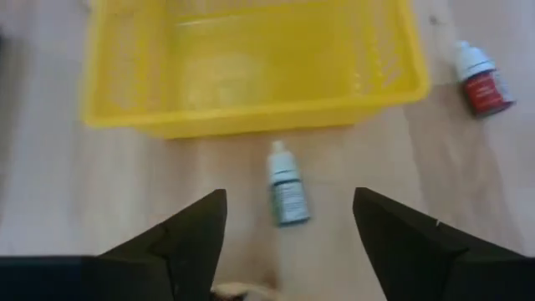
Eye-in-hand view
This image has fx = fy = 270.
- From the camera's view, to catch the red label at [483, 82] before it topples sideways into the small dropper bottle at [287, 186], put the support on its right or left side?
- left
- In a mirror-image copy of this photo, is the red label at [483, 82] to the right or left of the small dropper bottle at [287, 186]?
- left
